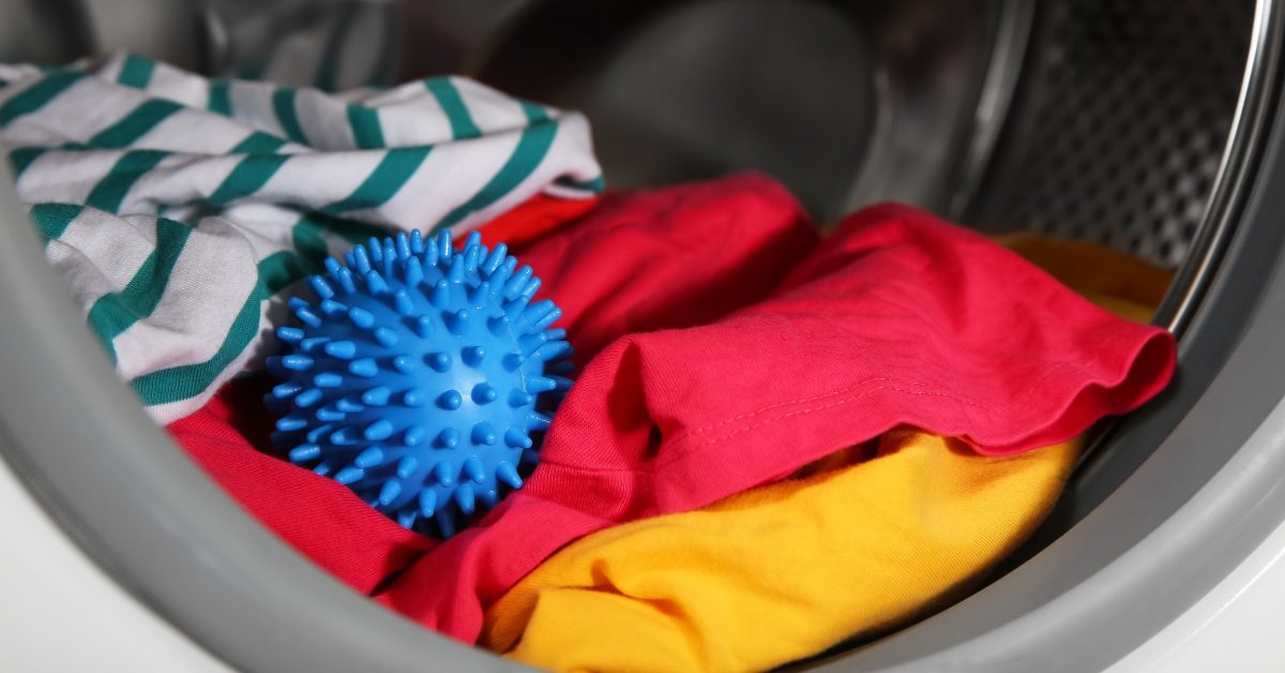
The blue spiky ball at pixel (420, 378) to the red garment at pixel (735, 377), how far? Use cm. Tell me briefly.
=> Roughly 7.2 centimetres.
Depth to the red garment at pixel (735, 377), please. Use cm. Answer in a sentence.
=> The camera is 39.4 centimetres from the red garment at pixel (735, 377).
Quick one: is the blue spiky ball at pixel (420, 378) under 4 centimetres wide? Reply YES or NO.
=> NO.
